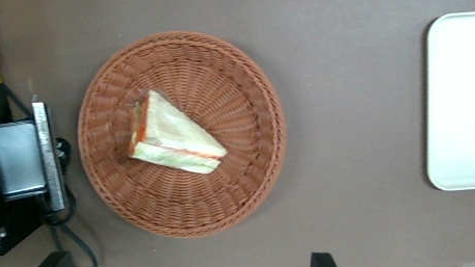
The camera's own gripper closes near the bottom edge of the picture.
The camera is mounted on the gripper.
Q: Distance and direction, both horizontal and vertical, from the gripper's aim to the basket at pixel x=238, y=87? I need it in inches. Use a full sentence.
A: Lining up the fingers on the basket at pixel x=238, y=87 means moving them 1.3 inches to the right and 1.6 inches up.
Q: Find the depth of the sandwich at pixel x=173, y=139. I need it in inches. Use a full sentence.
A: The range from the camera to the sandwich at pixel x=173, y=139 is 20.1 inches.
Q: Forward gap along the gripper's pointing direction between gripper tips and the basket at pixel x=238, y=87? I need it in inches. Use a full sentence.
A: The gripper's remaining advance to be level with the basket at pixel x=238, y=87 is 17.3 inches.
